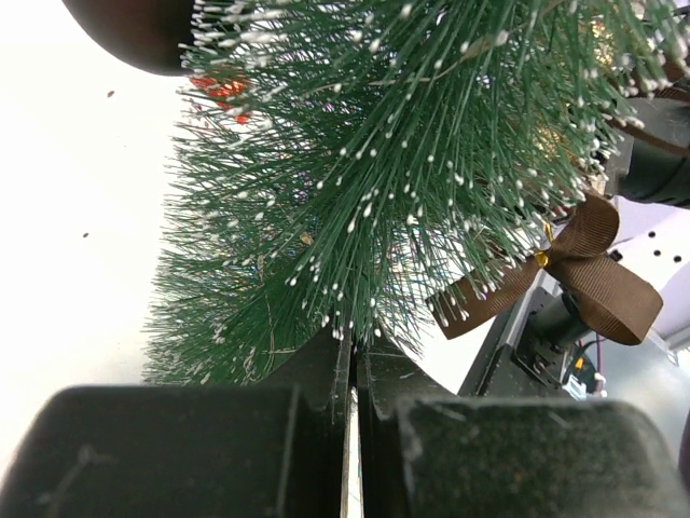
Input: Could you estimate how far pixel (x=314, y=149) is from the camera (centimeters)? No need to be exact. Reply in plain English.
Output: Pixel (x=314, y=149) appears at a camera distance of 11 centimeters.
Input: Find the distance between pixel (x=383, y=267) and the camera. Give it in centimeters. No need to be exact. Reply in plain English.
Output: Measured from the camera, pixel (x=383, y=267) is 11 centimeters away.
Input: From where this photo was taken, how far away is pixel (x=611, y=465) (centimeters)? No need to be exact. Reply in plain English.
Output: The z-distance from the camera to pixel (x=611, y=465) is 3 centimeters.
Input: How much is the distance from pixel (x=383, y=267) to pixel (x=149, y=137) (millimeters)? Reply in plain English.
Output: In the real scene, pixel (x=383, y=267) and pixel (x=149, y=137) are separated by 434 millimeters, point to point.
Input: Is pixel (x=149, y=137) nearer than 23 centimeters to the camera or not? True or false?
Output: False.
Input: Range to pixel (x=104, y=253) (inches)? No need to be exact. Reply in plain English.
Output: The camera is separated from pixel (x=104, y=253) by 14 inches.
